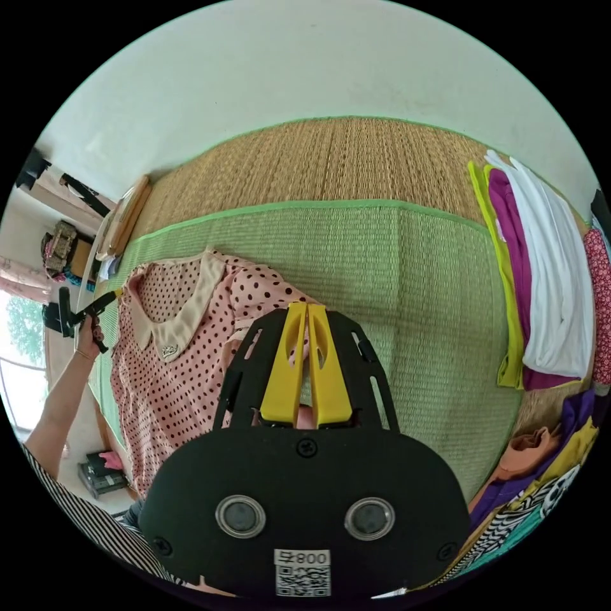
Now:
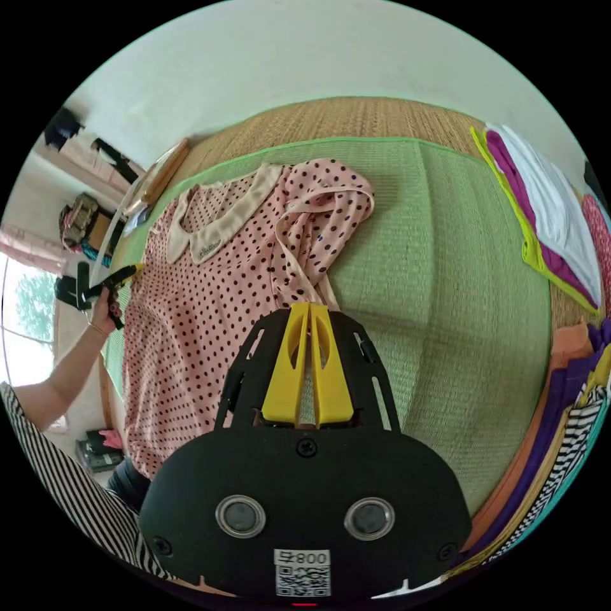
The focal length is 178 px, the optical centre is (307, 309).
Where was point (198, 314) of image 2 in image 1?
[176, 413]
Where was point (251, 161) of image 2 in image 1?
[199, 233]
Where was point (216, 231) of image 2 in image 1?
[172, 335]
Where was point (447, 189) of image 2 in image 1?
[425, 299]
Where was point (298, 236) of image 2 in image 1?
hidden
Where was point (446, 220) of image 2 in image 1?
[412, 353]
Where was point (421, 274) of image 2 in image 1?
hidden
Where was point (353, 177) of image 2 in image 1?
hidden
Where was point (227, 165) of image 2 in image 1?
[178, 230]
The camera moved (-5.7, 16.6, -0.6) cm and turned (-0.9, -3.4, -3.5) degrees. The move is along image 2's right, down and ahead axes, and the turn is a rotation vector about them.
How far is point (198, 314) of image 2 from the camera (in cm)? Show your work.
In image 1: (176, 413)
Lens distortion: too large to triangulate
Depth by eye ≈ 27.0 cm
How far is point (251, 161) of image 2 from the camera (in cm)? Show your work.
In image 1: (199, 233)
Lens distortion: too large to triangulate
Depth by eye ≈ 31.1 cm
